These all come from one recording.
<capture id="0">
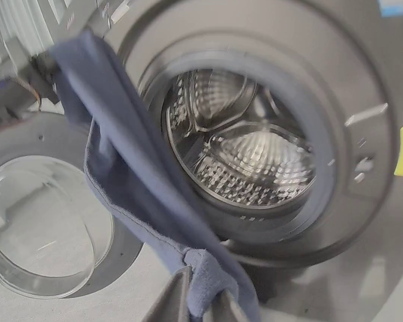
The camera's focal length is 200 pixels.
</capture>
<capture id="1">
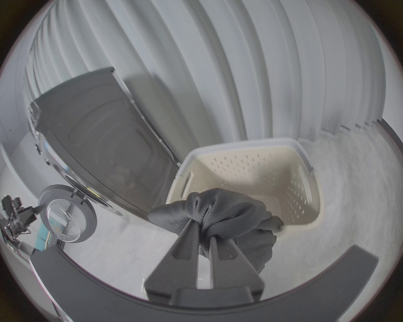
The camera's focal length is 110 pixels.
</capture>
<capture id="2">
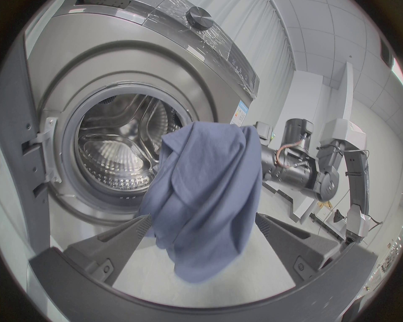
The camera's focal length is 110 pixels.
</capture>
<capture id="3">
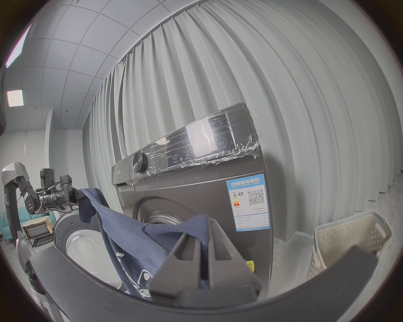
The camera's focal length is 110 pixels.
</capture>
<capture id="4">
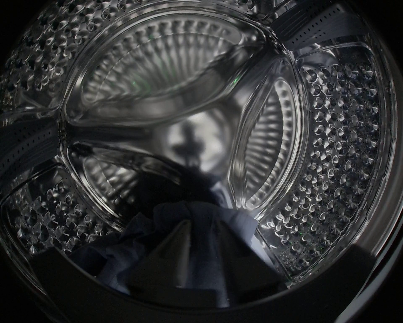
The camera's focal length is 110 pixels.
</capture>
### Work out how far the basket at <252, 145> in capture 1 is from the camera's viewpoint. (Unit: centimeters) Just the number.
33.9

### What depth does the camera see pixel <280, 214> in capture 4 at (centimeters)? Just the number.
21.7

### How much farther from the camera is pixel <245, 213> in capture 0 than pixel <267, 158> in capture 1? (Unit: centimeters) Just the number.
5.6

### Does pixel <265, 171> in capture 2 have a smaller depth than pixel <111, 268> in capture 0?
Yes

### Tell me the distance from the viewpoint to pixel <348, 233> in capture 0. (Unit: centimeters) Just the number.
22.1

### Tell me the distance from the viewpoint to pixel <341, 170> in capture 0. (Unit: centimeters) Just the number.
19.6

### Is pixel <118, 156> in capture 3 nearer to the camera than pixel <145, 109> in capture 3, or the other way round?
pixel <145, 109> in capture 3

